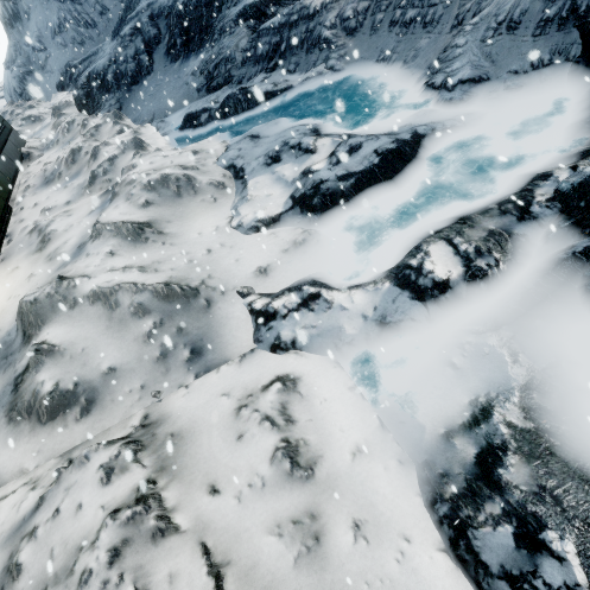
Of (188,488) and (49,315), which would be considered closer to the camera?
(188,488)

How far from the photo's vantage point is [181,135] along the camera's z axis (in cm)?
1248

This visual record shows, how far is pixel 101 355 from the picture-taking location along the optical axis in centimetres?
577

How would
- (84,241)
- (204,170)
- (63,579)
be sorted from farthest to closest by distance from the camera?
(204,170) > (84,241) > (63,579)

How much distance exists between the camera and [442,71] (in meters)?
7.78

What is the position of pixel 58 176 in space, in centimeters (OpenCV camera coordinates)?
(-800, -402, 1196)

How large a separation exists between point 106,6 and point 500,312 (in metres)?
33.9

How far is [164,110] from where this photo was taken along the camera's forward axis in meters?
14.2

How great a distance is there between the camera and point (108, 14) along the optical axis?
2549cm

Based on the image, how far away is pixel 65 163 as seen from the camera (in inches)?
475

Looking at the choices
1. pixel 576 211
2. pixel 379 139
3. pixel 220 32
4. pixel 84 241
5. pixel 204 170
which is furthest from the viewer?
pixel 220 32

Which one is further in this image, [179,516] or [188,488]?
[188,488]

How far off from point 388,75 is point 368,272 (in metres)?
6.07

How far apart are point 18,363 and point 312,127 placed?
769 cm

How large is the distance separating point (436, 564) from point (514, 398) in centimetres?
169

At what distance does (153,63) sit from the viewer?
1602 cm

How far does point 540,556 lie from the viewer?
2.98 m

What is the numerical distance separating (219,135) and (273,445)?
959cm

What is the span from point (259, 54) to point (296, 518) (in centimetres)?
1340

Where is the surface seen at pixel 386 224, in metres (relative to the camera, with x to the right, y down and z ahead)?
(1.52, -1.21, 6.49)

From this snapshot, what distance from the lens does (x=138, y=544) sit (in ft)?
11.5

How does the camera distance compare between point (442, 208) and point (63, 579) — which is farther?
point (442, 208)

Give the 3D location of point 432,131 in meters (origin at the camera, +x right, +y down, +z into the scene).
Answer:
(2.53, -3.05, 7.03)
